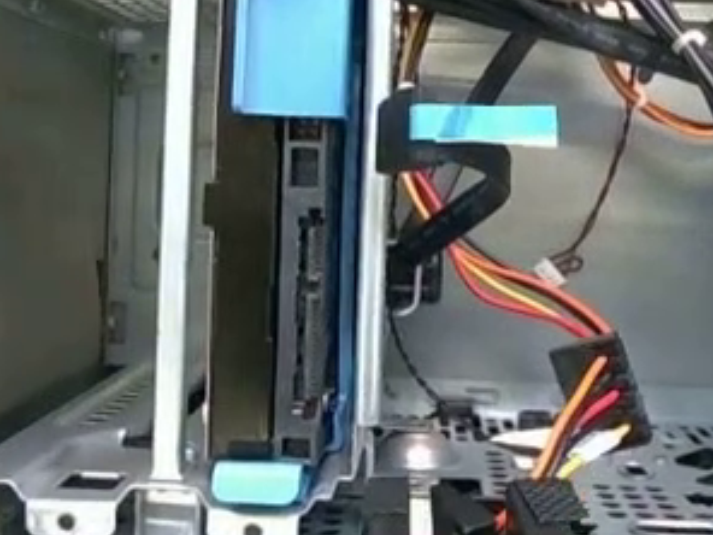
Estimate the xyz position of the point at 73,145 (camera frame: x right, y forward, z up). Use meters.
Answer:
(-0.088, 0.299, 0.038)

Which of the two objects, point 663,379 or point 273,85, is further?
point 663,379

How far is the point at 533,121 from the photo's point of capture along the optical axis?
180mm

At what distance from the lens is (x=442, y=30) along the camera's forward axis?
0.328 m

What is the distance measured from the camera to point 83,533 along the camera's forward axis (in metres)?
0.191

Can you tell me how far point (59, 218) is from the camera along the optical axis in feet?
0.946

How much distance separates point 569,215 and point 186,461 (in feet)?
0.610

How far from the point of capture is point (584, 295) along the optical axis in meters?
0.337

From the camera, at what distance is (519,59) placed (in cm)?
28.7

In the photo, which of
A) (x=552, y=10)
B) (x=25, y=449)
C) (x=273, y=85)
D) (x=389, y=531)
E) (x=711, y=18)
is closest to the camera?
(x=389, y=531)

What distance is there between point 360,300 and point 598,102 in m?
0.173

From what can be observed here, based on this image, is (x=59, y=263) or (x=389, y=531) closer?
(x=389, y=531)

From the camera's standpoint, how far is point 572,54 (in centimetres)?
33.1

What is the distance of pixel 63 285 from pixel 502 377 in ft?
0.497

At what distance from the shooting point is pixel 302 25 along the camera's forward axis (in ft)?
0.592

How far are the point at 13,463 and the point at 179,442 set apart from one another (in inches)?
1.60

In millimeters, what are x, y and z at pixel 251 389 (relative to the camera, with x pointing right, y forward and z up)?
(-20, 192, -23)

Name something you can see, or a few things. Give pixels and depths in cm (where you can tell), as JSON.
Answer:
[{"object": "disk", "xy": [292, 49], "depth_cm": 18.1}, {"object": "red-and-yellow wire", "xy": [610, 403]}]
